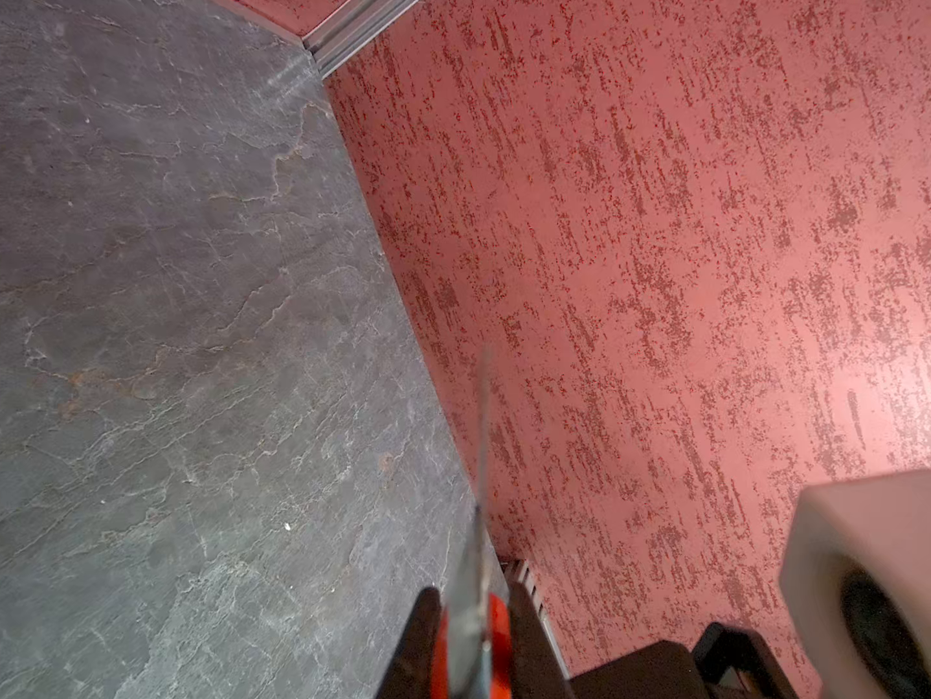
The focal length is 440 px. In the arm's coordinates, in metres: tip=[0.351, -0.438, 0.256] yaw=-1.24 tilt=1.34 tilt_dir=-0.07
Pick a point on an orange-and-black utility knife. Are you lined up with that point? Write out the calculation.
Orange-and-black utility knife: at (463, 665)
Going straight down, the gripper lands at: (468, 612)
Error right in the image: about -0.020 m
Error up in the image: about -0.011 m
Image right, in the arm's axes = (cos(yaw), sin(yaw)) = (cos(-1.24), sin(-1.24)) = (0.325, -0.946)
Image up, in the arm's axes = (-sin(yaw), cos(yaw)) = (0.946, 0.325)
Move = error right * image right + error up * image up = -0.020 * (0.325, -0.946) + (-0.011) * (0.946, 0.325) = (-0.017, 0.015) m
Goal = tip + move = (0.351, -0.438) + (-0.017, 0.015) = (0.334, -0.423) m
Distance to move = sqrt((-0.017)^2 + 0.015^2) = 0.023 m
Lined up (within 0.02 m)? 0.023 >= 0.02, so no
